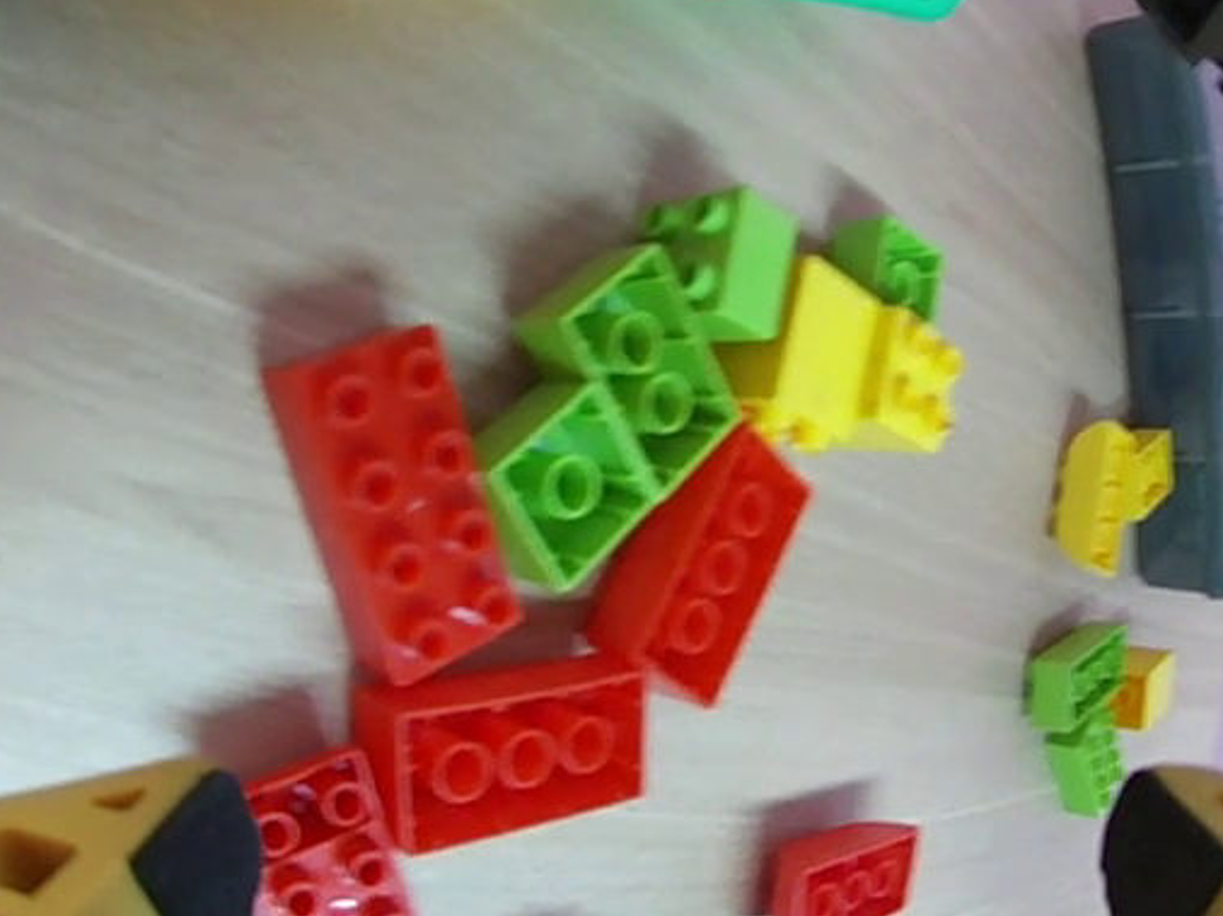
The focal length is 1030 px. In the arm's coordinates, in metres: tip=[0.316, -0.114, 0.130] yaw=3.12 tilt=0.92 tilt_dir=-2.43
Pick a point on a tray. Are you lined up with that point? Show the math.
Tray: pixel (1173, 308)
Spot straight below the gripper: (239, 620)
Offset right in the picture ~ 0.419 m
Offset up in the picture ~ 0.090 m
Picture right, in the arm's axes = (cos(yaw), sin(yaw)) = (cos(3.12), sin(3.12)) = (-1.000, 0.022)
Picture up, in the arm's axes = (-sin(yaw), cos(yaw)) = (-0.022, -1.000)
Move = offset right * picture right + offset up * picture up = 0.419 * (-1.000, 0.022) + 0.090 * (-0.022, -1.000) = (-0.421, -0.081) m
Goal = tip + move = (0.316, -0.114) + (-0.421, -0.081) = (-0.105, -0.195) m
Length of the move = sqrt((-0.421)**2 + (-0.081)**2) = 0.429 m
Lined up (within 0.02 m)? 0.429 >= 0.02, so no
